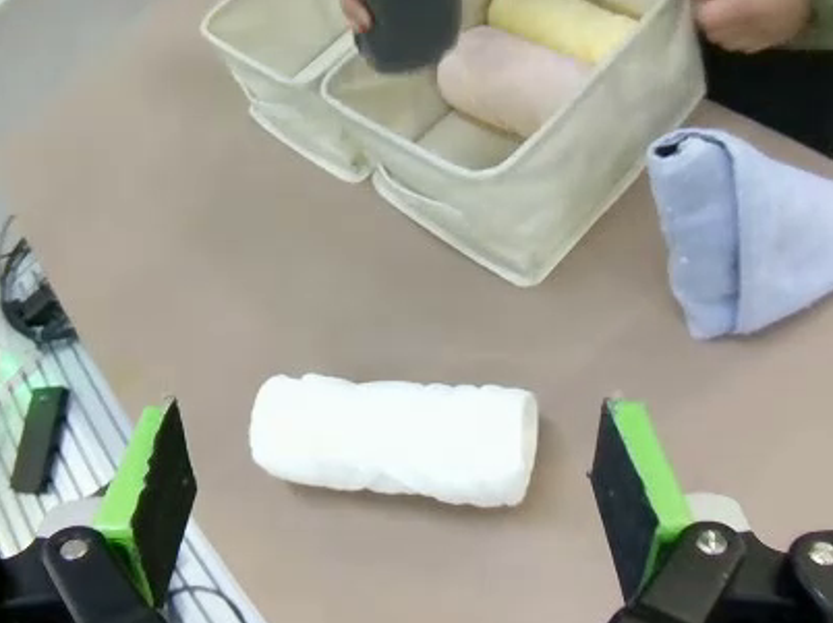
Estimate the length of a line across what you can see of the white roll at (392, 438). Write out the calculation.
True size ≈ 8.2 cm
Endpoints: (390, 494), (396, 380)
Size in the image = √((396 − 390)² + (494 − 380)²) = 114 px
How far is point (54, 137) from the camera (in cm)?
104.2
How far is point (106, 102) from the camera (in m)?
1.039
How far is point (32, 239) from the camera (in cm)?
91.6
